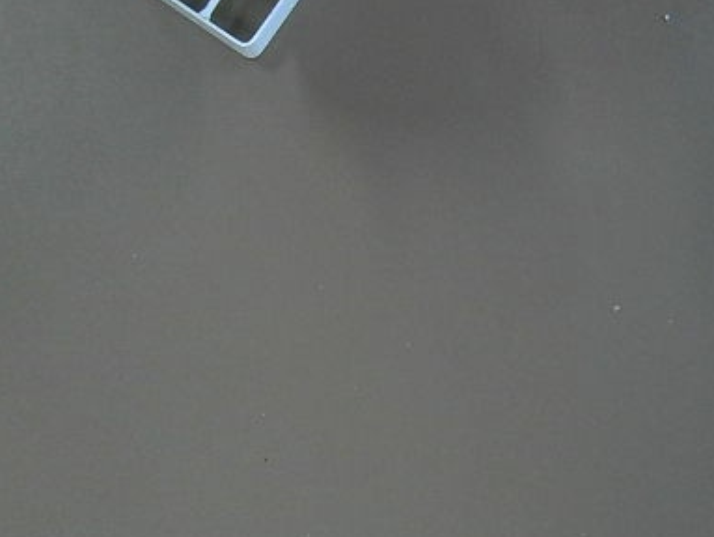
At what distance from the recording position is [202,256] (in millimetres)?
401

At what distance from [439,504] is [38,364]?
0.627 ft

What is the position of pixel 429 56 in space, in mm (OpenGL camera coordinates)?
(33, 96, -403)

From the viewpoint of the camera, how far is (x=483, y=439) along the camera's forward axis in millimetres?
375

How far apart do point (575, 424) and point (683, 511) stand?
6.0cm

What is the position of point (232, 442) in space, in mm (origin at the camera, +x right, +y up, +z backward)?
(-56, -78, -387)

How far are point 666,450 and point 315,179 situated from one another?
19.7cm

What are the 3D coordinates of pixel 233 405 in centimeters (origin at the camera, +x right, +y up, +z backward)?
(-5.5, -6.1, -39.0)

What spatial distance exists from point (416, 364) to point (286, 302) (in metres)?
0.07

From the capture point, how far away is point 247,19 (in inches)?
16.24

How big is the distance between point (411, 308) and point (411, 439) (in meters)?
0.06

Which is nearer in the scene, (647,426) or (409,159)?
(647,426)

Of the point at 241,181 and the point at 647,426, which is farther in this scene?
the point at 241,181

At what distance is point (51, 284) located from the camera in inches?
16.02

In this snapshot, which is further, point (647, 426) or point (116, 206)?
point (116, 206)

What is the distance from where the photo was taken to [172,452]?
1.279ft

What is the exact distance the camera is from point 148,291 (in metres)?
0.40

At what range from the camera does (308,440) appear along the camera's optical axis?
1.258 ft

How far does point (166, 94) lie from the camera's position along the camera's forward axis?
1.358 ft

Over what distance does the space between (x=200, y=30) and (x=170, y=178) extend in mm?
70

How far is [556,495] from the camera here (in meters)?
0.37
